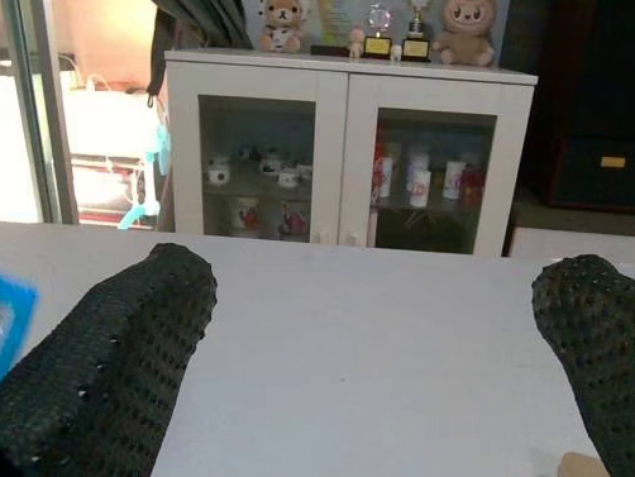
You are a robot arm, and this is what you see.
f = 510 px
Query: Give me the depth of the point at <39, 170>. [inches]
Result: Roughly 56.3 inches.
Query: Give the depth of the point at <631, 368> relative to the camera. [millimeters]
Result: That's 77 millimeters.
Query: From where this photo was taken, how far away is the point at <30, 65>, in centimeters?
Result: That's 131.5 centimeters.
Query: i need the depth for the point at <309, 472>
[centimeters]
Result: Depth: 28.9 centimeters.
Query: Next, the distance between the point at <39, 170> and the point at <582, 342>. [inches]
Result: roughly 62.2 inches
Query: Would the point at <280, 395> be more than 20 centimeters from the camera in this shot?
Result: yep
